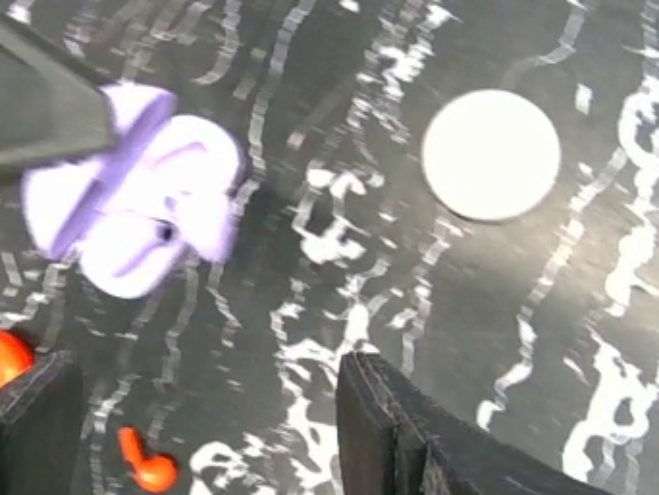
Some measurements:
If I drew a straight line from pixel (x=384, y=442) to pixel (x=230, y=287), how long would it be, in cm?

24.0 cm

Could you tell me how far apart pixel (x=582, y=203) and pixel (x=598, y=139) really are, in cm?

2.5 cm

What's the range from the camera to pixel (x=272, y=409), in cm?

About 33.1 cm from the camera.

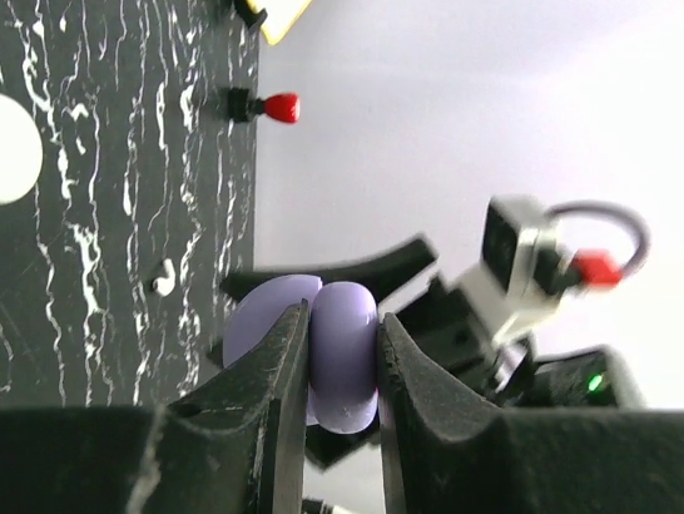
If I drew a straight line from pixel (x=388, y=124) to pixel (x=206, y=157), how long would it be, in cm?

29.6 cm

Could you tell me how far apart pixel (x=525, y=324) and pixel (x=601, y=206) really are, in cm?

52.9 cm

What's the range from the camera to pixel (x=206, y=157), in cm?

About 50.8 cm from the camera.

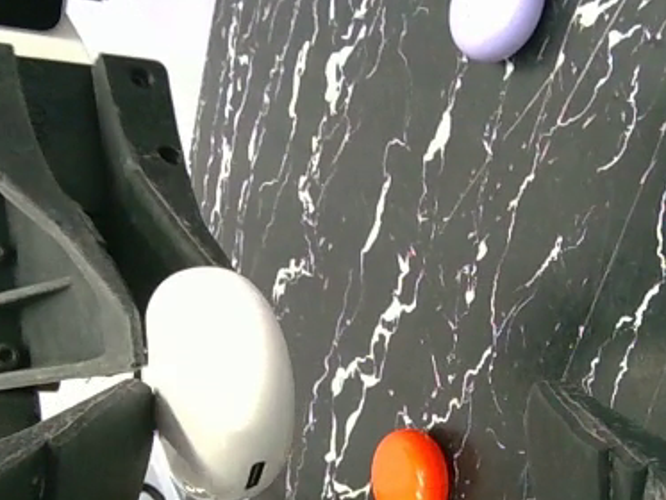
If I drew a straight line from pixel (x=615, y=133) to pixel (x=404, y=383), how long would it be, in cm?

17.1 cm

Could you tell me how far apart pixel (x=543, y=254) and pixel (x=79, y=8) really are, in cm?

52.4 cm

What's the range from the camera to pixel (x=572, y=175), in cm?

About 28.2 cm from the camera.

